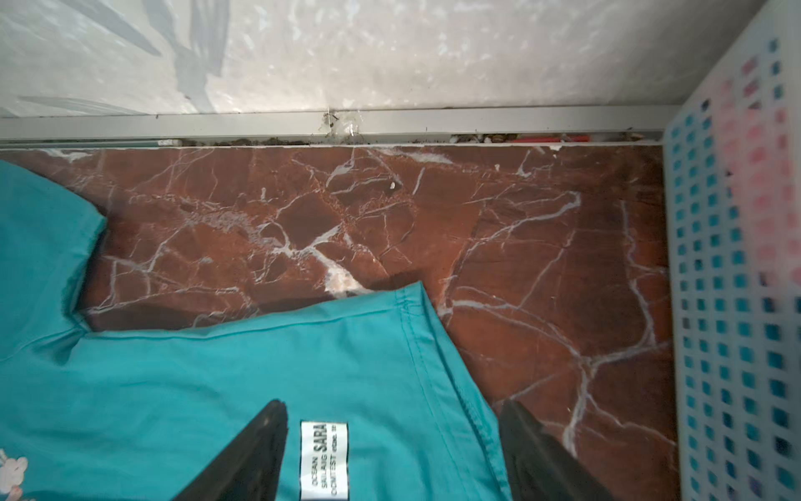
Q1. Estimate how much forward motion is left before the fingertips draw level with the white label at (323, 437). No need to be exact.
A1. 6 cm.

Q2. is the gripper right of the soft teal jersey t-shirt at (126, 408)
Answer yes or no.
A2. Yes.

Q3. In the wrist camera image, what side-to-side and up-down translation aligns the tool tip with the white label? No need to be exact.
A3. Left: 5 cm; down: 11 cm.

Q4. How far should I advance the hand so its fingertips are level with the soft teal jersey t-shirt? No need to be exact.
A4. 8 cm.

